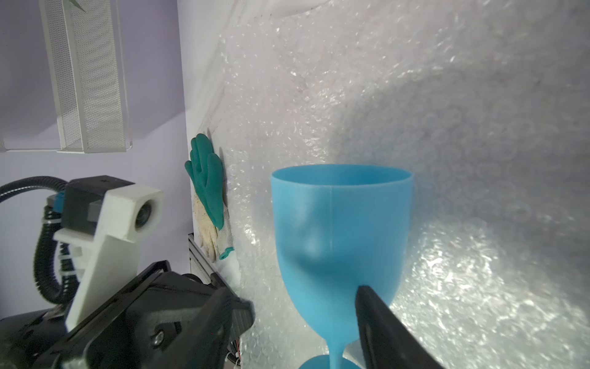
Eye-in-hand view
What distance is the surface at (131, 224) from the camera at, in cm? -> Roughly 13.4 centimetres
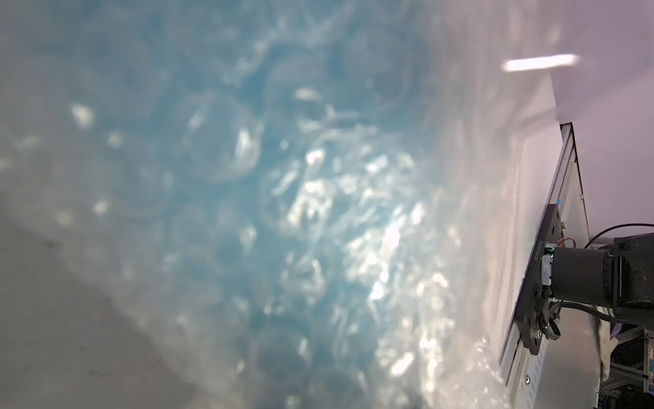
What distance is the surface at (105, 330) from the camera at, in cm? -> Roughly 8.4 centimetres
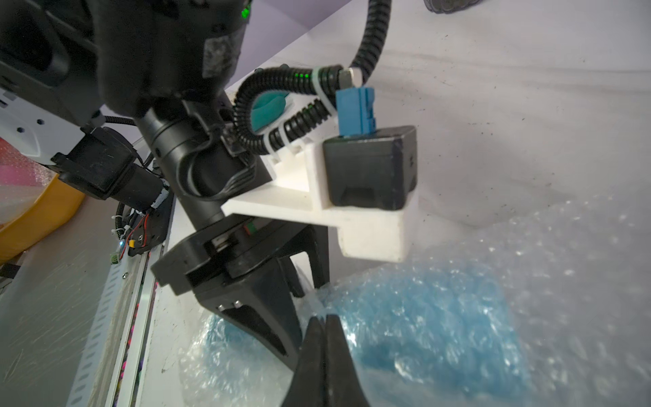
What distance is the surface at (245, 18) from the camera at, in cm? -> Roughly 9.4 centimetres
